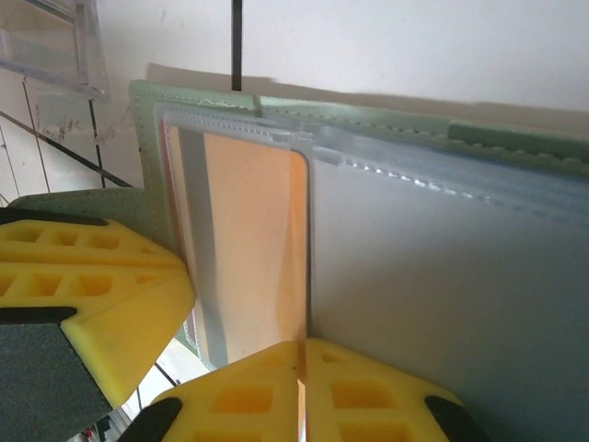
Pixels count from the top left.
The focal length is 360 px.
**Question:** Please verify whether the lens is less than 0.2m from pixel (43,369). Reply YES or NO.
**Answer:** YES

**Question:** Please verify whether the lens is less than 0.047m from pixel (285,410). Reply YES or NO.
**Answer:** NO

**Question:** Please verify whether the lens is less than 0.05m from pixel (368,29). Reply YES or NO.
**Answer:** NO

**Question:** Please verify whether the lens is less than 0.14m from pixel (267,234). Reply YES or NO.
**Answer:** YES

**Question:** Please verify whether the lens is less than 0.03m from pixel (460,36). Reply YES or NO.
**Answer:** NO

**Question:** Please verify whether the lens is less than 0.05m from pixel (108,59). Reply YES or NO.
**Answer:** NO

